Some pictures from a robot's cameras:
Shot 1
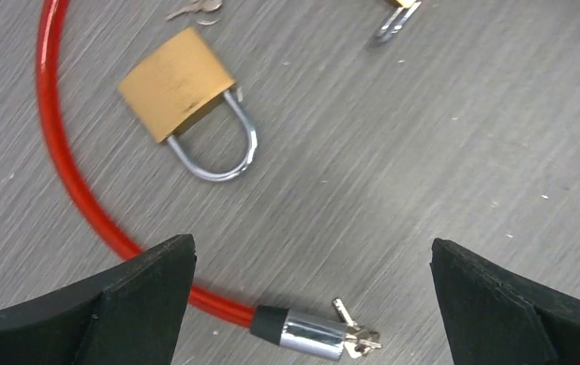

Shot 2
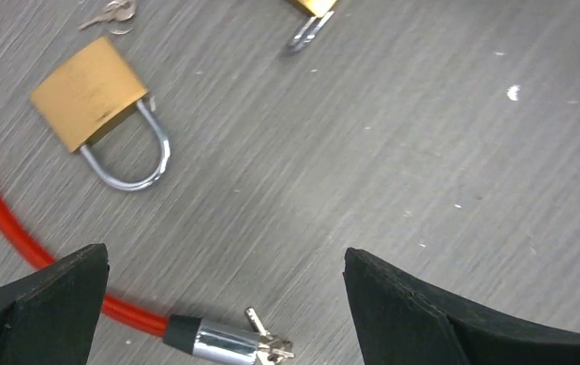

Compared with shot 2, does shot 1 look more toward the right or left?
Left.
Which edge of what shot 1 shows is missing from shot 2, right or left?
Left.
